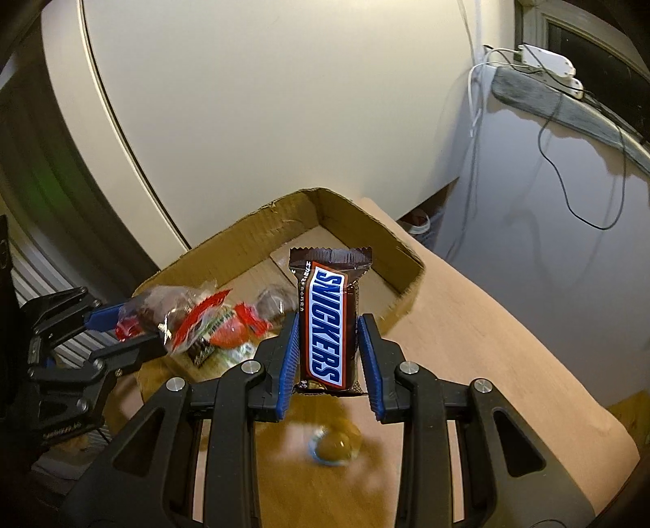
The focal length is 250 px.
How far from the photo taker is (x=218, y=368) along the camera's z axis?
174 mm

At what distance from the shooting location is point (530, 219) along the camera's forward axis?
45.4cm

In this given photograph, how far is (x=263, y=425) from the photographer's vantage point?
176 mm

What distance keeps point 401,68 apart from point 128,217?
0.385 m

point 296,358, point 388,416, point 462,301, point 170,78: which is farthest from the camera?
point 462,301

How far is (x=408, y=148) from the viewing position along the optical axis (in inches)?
15.44

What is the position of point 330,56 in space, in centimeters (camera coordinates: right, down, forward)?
(0.5, -21.9, 21.1)

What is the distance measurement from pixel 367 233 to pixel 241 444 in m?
0.222

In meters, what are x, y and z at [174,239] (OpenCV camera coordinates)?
(-0.157, -0.018, 0.227)

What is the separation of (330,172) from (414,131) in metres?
0.185

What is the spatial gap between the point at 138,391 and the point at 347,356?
0.853ft

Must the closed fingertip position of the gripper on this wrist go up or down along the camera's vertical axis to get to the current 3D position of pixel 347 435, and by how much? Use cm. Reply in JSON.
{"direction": "down", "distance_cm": 10.6}

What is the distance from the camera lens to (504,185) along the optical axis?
47.9 centimetres

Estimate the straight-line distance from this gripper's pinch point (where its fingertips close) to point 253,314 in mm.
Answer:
79

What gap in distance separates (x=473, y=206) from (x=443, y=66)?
0.404 meters

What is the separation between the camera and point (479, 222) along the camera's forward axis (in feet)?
1.985

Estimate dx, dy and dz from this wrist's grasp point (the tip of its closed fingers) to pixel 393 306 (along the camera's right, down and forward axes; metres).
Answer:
(0.047, -0.002, 0.040)

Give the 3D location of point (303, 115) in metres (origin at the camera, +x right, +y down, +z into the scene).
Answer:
(-0.024, -0.154, 0.244)

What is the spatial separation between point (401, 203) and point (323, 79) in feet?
1.008

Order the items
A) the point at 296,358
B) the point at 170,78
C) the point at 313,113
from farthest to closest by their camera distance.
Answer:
the point at 313,113, the point at 170,78, the point at 296,358

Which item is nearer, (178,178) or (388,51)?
(178,178)

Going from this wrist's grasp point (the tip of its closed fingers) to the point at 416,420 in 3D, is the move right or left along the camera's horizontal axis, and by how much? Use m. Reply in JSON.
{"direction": "right", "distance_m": 0.023}

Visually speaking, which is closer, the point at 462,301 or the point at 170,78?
the point at 170,78

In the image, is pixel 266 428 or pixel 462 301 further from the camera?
pixel 462 301

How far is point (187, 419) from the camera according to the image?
0.177ft

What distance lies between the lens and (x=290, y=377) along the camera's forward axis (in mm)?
81

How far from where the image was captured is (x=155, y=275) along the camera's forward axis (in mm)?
220
